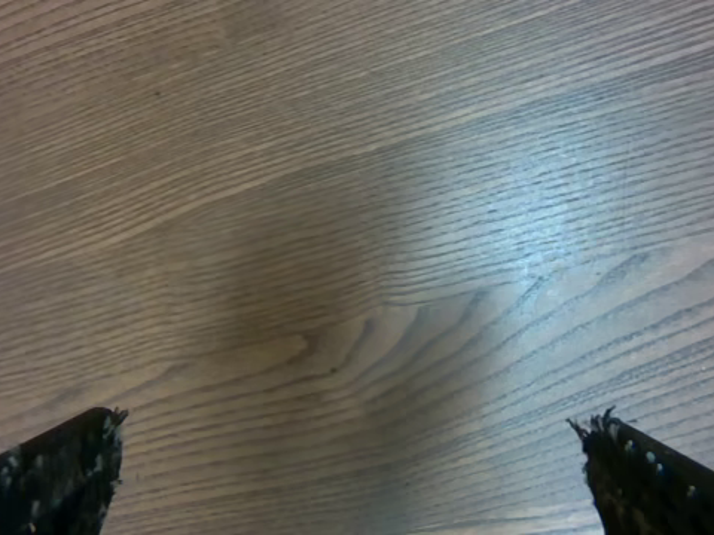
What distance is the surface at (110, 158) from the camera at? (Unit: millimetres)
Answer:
I'd say 295 millimetres.
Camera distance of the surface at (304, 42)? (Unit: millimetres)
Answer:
274 millimetres.
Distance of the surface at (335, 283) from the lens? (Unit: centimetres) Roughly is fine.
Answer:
The camera is 27 centimetres from the surface at (335, 283).
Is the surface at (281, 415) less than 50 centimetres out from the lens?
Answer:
yes
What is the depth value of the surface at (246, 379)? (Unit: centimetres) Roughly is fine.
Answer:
Looks like 28 centimetres.
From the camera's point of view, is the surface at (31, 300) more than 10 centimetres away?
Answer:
yes
